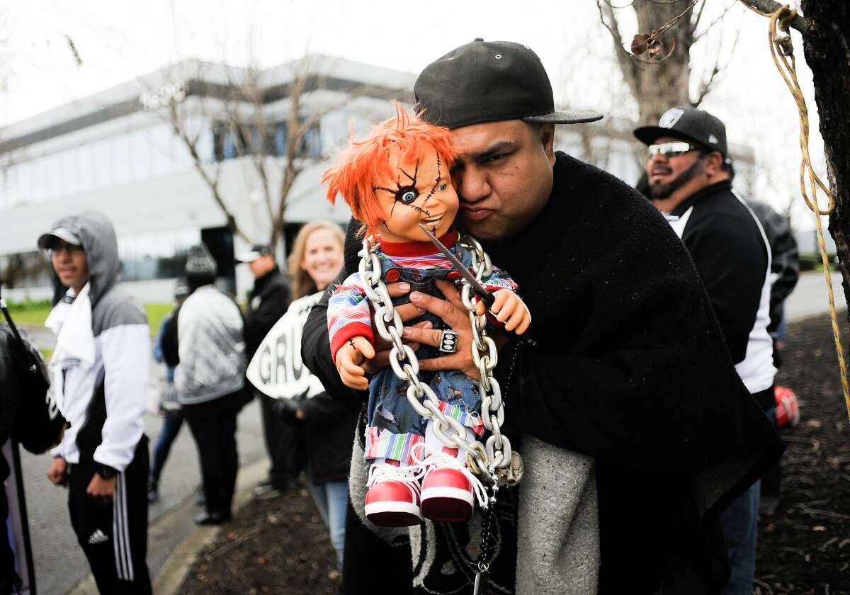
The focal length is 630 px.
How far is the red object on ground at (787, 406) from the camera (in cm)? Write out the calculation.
Edges: (786, 387), (788, 427)
Actual span ~ 28.5 cm
Span in the image = sqrt((788 - 786)**2 + (427 - 387)**2) = 40 px
Distance from the camera = focal length * actual span / span in the image = 630 * 28.5 / 40 = 448.9 cm
